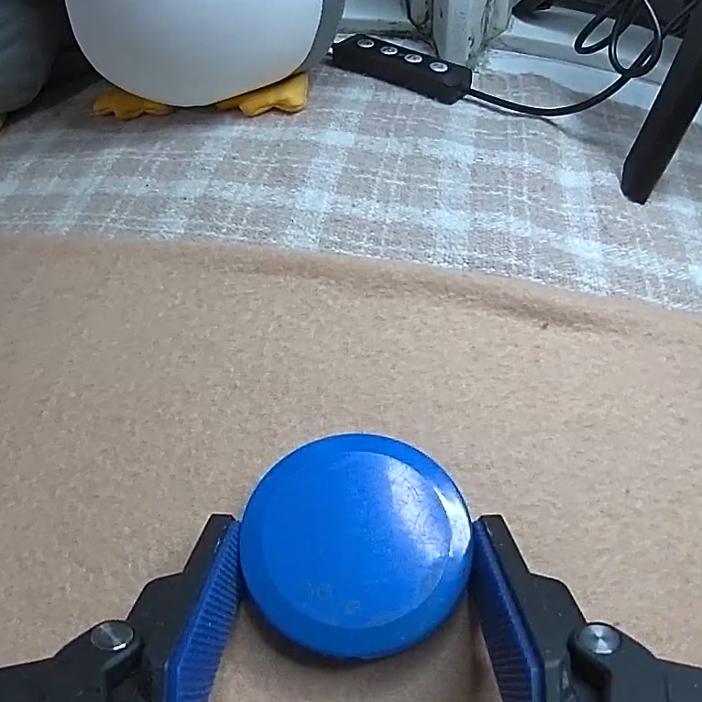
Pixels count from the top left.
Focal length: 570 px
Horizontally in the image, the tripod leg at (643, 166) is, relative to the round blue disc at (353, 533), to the right.
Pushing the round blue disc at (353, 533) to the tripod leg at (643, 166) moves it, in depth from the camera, farther
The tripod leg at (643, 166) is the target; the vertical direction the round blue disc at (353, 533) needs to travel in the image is up.
